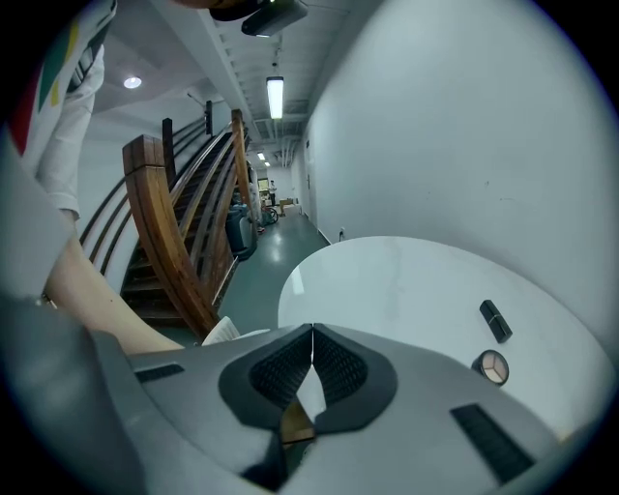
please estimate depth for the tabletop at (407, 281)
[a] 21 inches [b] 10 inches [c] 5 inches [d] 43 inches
b

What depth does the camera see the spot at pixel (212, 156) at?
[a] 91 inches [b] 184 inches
a

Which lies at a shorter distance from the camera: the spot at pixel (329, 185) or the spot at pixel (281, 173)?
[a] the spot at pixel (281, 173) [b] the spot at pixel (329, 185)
b

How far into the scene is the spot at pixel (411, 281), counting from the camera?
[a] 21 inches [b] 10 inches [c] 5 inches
b

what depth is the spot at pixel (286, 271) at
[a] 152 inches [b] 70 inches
b

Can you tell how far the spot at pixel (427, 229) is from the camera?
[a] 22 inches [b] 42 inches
a

